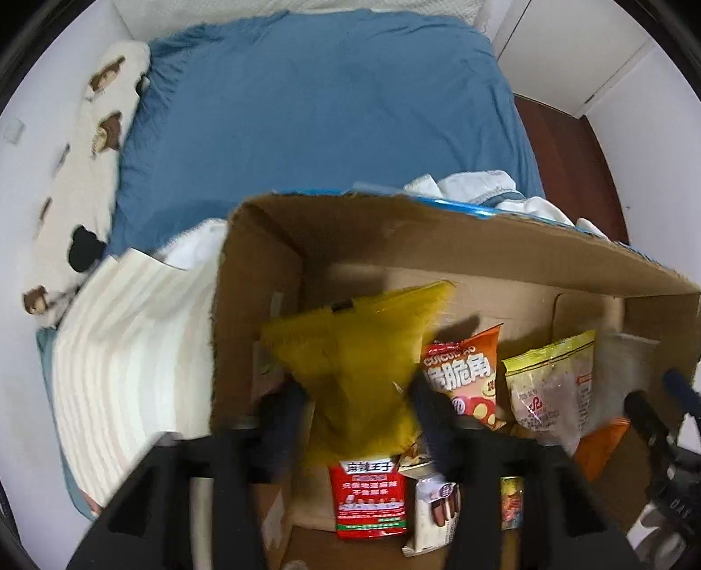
am i right that pixel (133, 371) is further from camera than pixel (370, 84)
A) Yes
B) No
B
how far apart pixel (528, 106) and pixel (133, 371)
A) 193 cm
B) 341 cm
A
Tell me the distance from the camera to pixel (147, 310).
A) 11 cm
B) 21 cm
B
